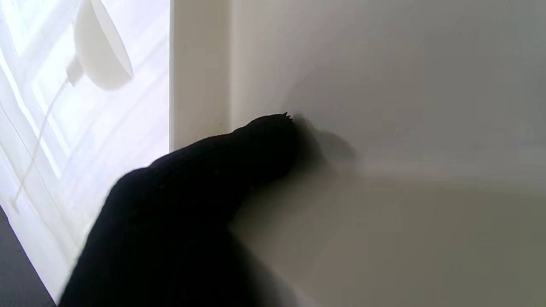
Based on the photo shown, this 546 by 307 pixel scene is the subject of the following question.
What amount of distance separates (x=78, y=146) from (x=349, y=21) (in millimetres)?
330

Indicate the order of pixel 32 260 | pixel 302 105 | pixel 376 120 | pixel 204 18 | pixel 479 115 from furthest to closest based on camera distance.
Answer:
pixel 32 260 > pixel 204 18 > pixel 302 105 > pixel 376 120 > pixel 479 115

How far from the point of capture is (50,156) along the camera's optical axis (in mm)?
323

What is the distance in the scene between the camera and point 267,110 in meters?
0.14

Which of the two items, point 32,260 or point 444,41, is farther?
point 32,260

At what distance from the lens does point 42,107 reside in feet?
1.03

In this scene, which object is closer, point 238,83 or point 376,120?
point 376,120

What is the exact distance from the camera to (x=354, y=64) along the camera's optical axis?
0.343 feet

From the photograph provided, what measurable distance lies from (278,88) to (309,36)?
3.0cm

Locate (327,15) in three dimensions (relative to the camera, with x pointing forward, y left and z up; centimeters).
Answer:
(10.9, -2.9, 6.6)

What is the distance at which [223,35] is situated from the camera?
0.15m

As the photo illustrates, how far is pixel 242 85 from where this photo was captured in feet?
0.50

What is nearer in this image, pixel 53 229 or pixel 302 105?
pixel 302 105

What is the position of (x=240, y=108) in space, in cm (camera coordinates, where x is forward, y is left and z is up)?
(15.6, 1.7, 3.2)

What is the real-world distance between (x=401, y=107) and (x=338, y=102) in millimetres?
27

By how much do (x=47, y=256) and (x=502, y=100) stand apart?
59.1cm

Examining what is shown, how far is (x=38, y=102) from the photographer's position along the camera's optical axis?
1.044ft

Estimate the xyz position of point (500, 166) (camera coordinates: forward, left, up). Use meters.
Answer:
(0.078, -0.079, -0.003)

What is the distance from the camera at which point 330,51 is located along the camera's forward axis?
111 mm

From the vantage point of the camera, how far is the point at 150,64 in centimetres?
23.1

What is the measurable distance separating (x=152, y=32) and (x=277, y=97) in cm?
17.8

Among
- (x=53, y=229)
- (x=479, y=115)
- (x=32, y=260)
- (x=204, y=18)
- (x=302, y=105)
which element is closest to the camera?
(x=479, y=115)

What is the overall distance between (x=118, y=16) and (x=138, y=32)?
0.04 meters
